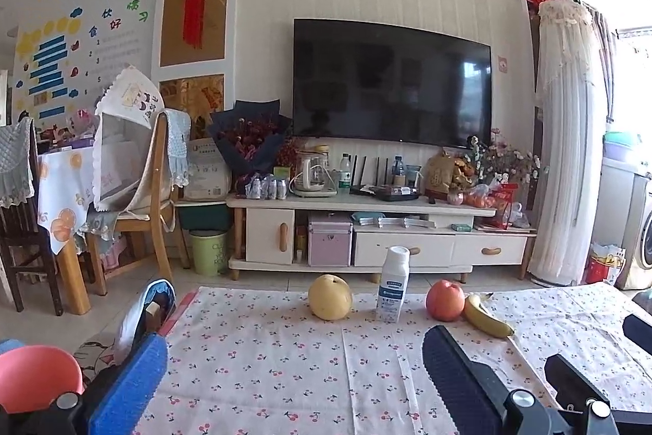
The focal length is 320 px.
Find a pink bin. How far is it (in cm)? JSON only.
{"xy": [329, 230], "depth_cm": 155.6}
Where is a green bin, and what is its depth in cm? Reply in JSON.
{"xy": [208, 244], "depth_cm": 168.2}
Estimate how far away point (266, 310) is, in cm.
60.0
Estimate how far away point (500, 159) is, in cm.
162.6
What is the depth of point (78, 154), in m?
1.136
